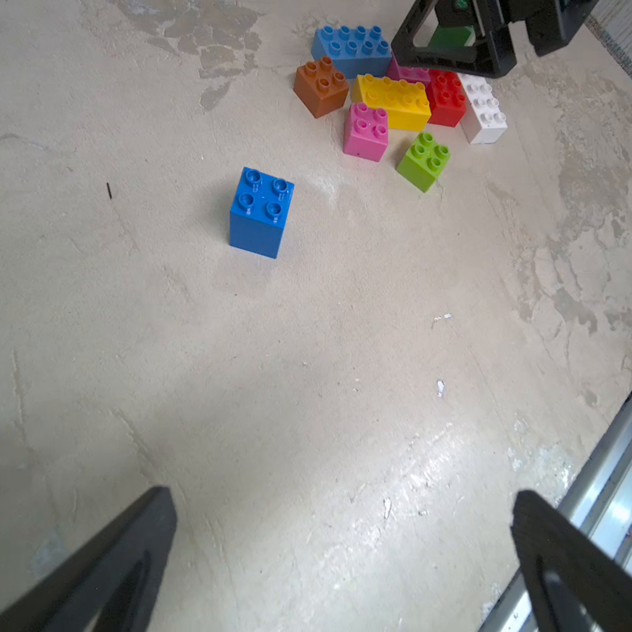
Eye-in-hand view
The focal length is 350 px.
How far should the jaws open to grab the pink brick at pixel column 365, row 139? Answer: around 1.3 inches
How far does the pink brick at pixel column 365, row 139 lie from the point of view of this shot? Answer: around 10.7 inches
